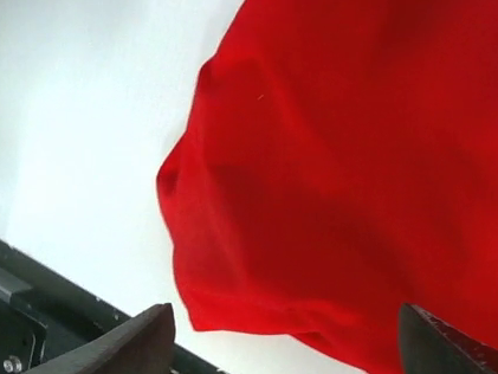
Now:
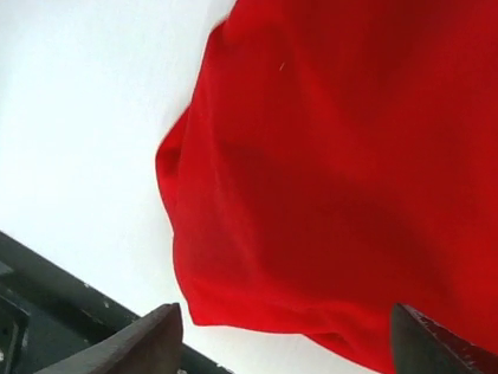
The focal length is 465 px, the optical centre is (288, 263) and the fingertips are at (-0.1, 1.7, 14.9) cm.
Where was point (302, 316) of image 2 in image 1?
[285, 317]
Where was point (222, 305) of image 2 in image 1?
[218, 311]
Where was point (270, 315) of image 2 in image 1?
[259, 318]
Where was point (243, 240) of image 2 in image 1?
[232, 251]
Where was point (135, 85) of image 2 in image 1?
[141, 111]
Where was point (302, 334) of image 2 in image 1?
[288, 334]
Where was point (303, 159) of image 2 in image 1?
[283, 177]
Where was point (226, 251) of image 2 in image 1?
[218, 260]
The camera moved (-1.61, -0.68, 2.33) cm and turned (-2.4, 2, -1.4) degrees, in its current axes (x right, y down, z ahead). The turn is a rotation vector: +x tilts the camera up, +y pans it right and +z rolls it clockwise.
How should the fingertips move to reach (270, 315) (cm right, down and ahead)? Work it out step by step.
Match in image 1: (259, 318)
Lens distortion: small
Without the rotation = (259, 318) rotated by (2.4, -2, 1.4) degrees = (242, 298)
Shift in x = 242 - 270 = -28 px
Pixels from centre = 242 - 288 = -46 px
Depth = (focal length · move right - pixels from centre · move ahead) / shift = (465 · (-1.61) - (-46) · 2.33) / (-28) = (-748.65 - (-107.18)) / (-28) = -641.47 / (-28) = 22.9 cm
Right of the camera = (x - centre x) · depth / focal length = (270 - 288) · 22.9 / 465 = -0.9 cm
Down from the camera = (y - centre y) · depth / focal length = (315 - 263) · 22.9 / 465 = 2.6 cm
Offset = (right, down, depth) - fingertips = (-0.9, 2.6, 22.9) - (-0.1, 1.7, 14.9) = (-0.8, 0.9, 8.0) cm
Is that point where the fingertips would close? no
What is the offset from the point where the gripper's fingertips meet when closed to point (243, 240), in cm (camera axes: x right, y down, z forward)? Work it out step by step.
Match in image 1: (232, 251)
Lens distortion: small
Without the rotation = (232, 251) rotated by (2.4, -2, 1.4) degrees = (216, 230)
Shift in x = 216 - 243 = -27 px
Pixels from centre = 216 - 288 = -72 px
Depth = (focal length · move right - pixels from centre · move ahead) / shift = (465 · (-1.61) - (-72) · 2.33) / (-27) = (-748.65 - (-167.76)) / (-27) = -580.89 / (-27) = 21.5 cm
Right of the camera = (x - centre x) · depth / focal length = (243 - 288) · 21.5 / 465 = -2.1 cm
Down from the camera = (y - centre y) · depth / focal length = (240 - 263) · 21.5 / 465 = -1.1 cm
Offset = (right, down, depth) - fingertips = (-2.1, -1.1, 21.5) - (-0.1, 1.7, 14.9) = (-2.0, -2.8, 6.6) cm
Is that point where the fingertips would close? no
